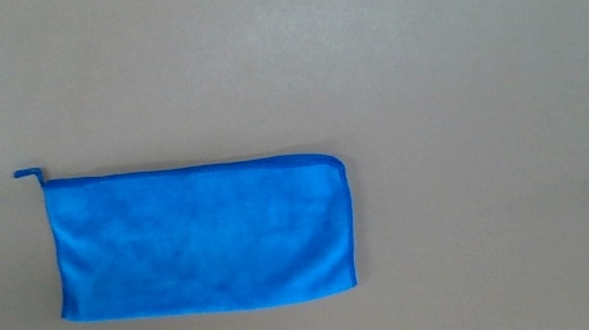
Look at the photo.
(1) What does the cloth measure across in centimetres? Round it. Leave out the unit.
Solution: 15
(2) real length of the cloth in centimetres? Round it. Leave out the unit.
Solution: 29
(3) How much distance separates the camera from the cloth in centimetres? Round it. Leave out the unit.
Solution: 50
